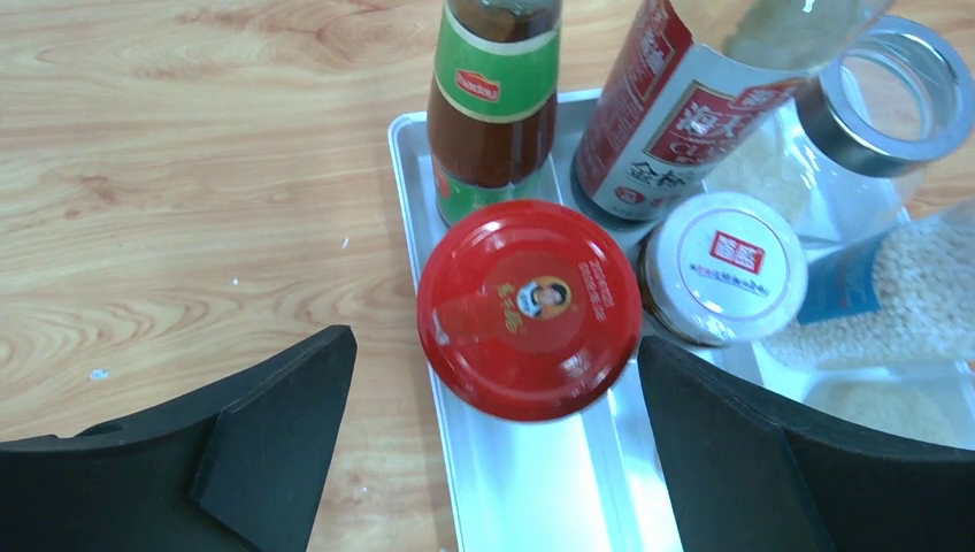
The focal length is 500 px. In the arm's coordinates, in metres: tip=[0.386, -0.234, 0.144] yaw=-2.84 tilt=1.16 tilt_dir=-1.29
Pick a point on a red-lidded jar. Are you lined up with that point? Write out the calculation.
Red-lidded jar: pixel (529, 313)
Where the gripper would land, going straight down: (493, 342)
Error right in the picture ≈ 0.009 m
Error up in the picture ≈ 0.007 m
Picture right, in the arm's axes = (cos(yaw), sin(yaw)) = (cos(-2.84), sin(-2.84)) = (-0.955, -0.297)
Picture up, in the arm's axes = (-sin(yaw), cos(yaw)) = (0.297, -0.955)
Move = error right · picture right + error up · picture up = 0.009 · (-0.955, -0.297) + 0.007 · (0.297, -0.955) = (-0.007, -0.009) m
Target = tip + move = (0.386, -0.234) + (-0.007, -0.009) = (0.379, -0.243) m
Length of the move = √((-0.007)² + (-0.009)²) = 0.011 m
Lined up (within 0.02 m)? 0.011 < 0.02, so yes
